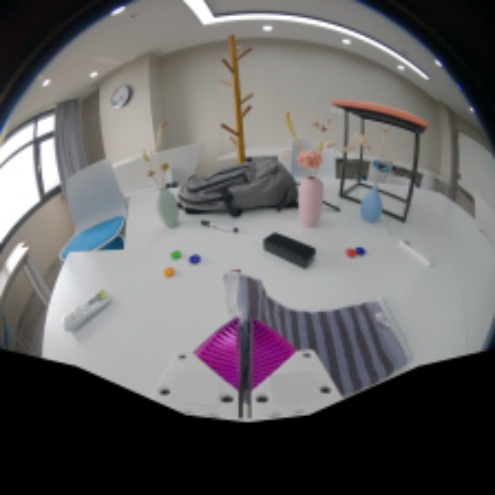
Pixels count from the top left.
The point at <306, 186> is 13.0cm above the table.
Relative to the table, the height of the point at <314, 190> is 12.1cm.
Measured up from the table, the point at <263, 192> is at 7.6cm.
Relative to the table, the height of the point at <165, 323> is 0.0cm.
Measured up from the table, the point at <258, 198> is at 5.6cm.
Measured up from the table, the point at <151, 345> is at 0.0cm.
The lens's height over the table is 30.0cm.
